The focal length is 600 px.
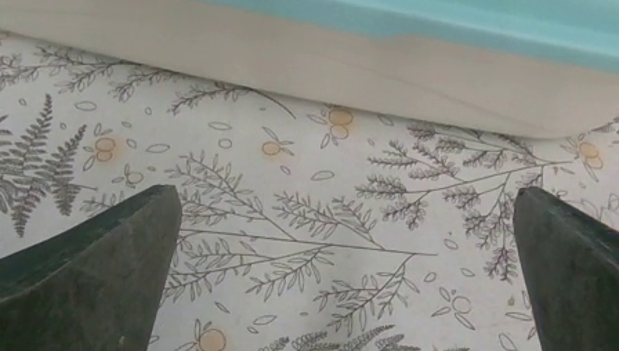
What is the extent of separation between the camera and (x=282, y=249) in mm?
267

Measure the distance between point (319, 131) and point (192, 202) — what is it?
7.4 centimetres

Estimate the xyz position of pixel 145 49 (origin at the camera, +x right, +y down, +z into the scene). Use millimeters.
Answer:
(-80, -62, 293)

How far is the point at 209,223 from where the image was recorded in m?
0.271

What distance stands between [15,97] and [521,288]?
0.258 metres

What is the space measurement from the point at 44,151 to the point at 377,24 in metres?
0.166

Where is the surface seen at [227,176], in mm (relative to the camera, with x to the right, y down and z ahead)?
(-38, 0, 286)

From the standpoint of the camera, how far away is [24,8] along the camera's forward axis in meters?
0.287

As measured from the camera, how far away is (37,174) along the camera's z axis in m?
0.277

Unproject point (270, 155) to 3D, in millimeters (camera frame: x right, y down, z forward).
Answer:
(-19, -10, 295)

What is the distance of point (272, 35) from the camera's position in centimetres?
25.8

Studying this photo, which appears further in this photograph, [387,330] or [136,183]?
[136,183]

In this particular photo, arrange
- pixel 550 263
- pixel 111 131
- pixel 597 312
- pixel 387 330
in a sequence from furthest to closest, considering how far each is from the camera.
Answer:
pixel 111 131 > pixel 387 330 > pixel 550 263 > pixel 597 312

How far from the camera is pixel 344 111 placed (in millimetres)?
315

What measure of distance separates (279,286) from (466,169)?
0.374ft

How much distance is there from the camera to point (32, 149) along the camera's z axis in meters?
0.284

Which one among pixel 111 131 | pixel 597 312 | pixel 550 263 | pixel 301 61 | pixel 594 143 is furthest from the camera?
pixel 594 143

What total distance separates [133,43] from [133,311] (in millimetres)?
196

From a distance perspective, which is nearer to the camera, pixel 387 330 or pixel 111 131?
pixel 387 330

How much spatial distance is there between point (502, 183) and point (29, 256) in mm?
244

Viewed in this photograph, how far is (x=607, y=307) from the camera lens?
0.314 ft

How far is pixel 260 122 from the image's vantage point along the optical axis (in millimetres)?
306

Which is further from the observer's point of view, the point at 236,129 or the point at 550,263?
the point at 236,129
